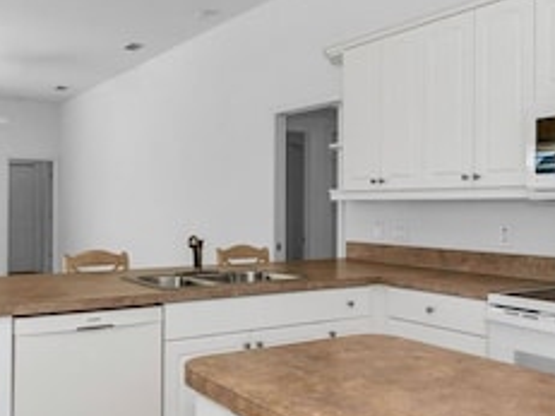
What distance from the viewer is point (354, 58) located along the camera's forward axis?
3731mm

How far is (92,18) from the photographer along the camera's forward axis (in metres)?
5.56

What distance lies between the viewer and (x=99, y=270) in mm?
3392

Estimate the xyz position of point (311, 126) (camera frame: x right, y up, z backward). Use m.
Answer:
(0.30, 0.79, -6.39)

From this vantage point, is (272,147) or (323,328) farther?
(272,147)

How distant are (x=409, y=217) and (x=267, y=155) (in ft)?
5.09

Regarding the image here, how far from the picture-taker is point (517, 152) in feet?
9.62

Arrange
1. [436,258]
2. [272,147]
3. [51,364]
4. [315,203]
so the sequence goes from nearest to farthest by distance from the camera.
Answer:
[51,364], [436,258], [272,147], [315,203]

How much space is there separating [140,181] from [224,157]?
6.21 feet

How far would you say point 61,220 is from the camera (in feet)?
31.9

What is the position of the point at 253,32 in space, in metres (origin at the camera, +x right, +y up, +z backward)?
(-0.22, 1.44, -5.38)

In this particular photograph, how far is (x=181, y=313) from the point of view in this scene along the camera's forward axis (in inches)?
102

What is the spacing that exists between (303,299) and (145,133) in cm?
474

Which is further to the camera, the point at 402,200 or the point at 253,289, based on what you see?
the point at 402,200

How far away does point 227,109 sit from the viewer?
5676 mm

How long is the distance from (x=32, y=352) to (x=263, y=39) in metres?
3.63

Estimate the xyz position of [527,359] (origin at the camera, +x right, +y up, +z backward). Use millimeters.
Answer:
(944, -584, -2527)

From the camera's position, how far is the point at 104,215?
26.8 ft

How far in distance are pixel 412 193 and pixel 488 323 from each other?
0.92 metres

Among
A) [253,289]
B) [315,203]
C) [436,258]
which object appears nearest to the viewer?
[253,289]

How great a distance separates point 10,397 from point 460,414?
1.70 metres

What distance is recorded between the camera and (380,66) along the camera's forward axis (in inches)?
140

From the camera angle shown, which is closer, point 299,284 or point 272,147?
point 299,284
